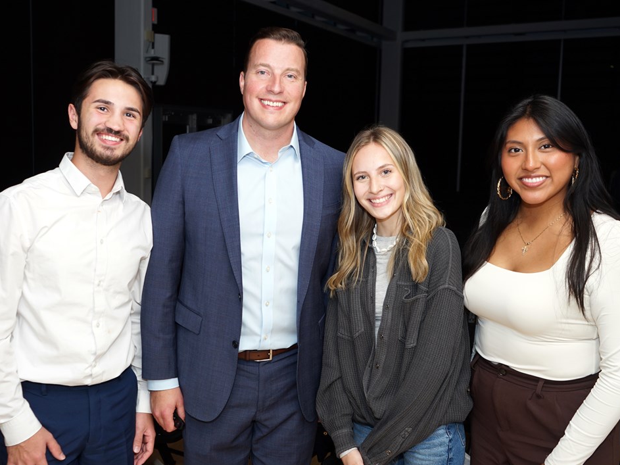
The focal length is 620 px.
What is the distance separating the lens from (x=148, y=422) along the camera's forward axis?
6.49 feet

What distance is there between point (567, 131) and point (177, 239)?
114cm

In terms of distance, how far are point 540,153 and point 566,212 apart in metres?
0.18

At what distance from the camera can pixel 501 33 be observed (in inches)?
381

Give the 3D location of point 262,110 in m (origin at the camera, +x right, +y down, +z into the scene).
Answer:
(-0.14, -0.37, 1.90)

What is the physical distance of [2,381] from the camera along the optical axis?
164cm

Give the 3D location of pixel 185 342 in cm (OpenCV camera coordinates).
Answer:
(-38, 34, 191)

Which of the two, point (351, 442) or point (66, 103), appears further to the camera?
point (66, 103)

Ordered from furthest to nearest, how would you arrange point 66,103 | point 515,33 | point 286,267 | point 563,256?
point 515,33, point 66,103, point 286,267, point 563,256

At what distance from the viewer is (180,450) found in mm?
3548

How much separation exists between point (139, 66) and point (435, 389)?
16.2 feet

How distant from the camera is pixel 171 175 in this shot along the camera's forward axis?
73.8 inches

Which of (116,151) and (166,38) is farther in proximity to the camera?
(166,38)

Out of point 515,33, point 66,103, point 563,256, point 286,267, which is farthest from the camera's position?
point 515,33

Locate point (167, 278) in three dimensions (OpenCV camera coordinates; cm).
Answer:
(-42, 14, 186)

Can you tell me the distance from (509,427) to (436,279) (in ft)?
1.49

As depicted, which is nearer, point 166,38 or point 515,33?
point 166,38

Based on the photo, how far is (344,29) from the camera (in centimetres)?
954

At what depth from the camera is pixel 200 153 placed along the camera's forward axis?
190 centimetres

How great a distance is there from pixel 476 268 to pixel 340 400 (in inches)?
21.9

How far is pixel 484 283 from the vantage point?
69.3 inches

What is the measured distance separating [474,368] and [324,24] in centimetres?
775

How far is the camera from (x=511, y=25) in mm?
9579
